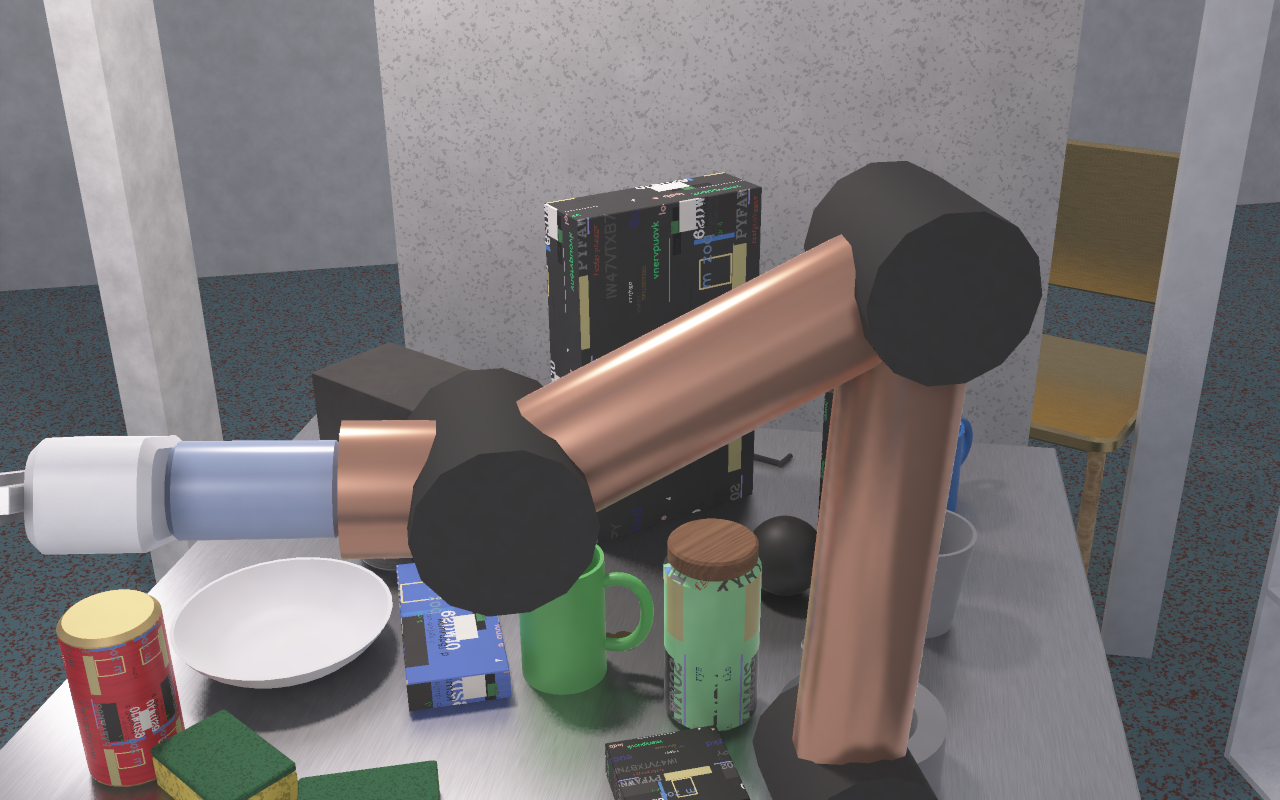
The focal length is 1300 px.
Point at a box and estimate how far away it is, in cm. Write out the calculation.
Position in the image: (448, 649)
Edge pixels: (402, 637), (500, 629)
Span in the image = √((500 - 402)² + (637 - 629)²) = 98 px
Physical span ≈ 7.6 cm
Depth = focal length × physical span / span in the image = 1300 × 7.6 / 98 = 100.8 cm
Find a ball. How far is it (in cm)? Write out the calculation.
Position in the image: (786, 554)
Edge pixels: (785, 516), (785, 595)
Span in the image = 595 - 516 = 79 px
Physical span ≈ 6.5 cm
Depth = focal length × physical span / span in the image = 1300 × 6.5 / 79 = 107.0 cm
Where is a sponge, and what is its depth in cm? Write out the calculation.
Position in the image: (223, 763)
Edge pixels: (152, 754), (283, 754)
Span in the image = 283 - 152 = 131 px
Physical span ≈ 8.8 cm
Depth = focal length × physical span / span in the image = 1300 × 8.8 / 131 = 87.3 cm
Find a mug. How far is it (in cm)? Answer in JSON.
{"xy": [578, 632], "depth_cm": 95.8}
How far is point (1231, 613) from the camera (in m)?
2.502
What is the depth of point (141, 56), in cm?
218.9
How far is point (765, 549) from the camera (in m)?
1.065
